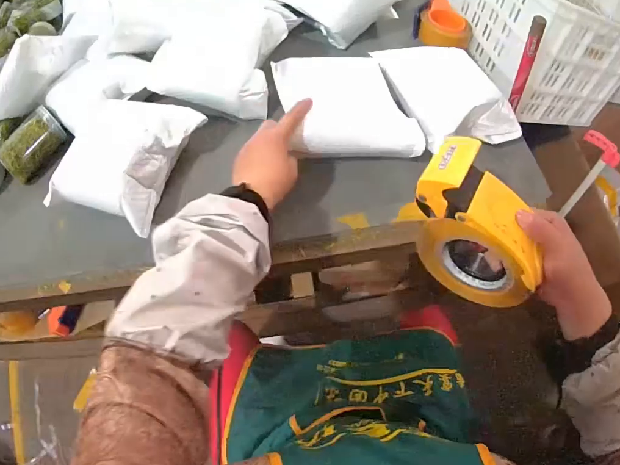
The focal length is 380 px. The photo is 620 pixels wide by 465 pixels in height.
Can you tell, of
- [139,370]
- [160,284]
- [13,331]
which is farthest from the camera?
[13,331]

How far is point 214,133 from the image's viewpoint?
1.836ft

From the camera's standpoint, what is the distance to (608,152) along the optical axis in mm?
554

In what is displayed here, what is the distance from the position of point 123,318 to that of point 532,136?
0.975m

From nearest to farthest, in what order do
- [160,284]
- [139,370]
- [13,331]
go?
[139,370]
[160,284]
[13,331]

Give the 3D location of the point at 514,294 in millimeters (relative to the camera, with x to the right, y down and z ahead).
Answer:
(208, 62, 337)

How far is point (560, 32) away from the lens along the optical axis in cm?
45.5

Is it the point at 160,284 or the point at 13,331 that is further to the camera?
the point at 13,331

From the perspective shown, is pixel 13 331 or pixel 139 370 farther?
pixel 13 331

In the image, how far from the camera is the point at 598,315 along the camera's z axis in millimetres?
291

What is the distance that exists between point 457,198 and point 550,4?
0.438 m

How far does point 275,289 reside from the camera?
39.43 inches

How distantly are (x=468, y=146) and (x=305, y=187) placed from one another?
26.9 cm

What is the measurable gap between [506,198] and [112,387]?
358 millimetres

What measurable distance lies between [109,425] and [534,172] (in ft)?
2.189

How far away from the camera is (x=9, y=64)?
0.422 meters

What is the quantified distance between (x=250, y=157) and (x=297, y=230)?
0.403 ft

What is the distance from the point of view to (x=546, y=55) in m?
0.506

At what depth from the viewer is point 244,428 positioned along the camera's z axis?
51.7 centimetres

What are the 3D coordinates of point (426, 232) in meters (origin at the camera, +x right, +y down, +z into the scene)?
(0.124, 0.000, 0.387)

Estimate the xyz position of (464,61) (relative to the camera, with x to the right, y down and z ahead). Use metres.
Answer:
(0.249, -0.277, 0.522)

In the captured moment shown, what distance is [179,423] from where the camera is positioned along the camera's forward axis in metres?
0.229
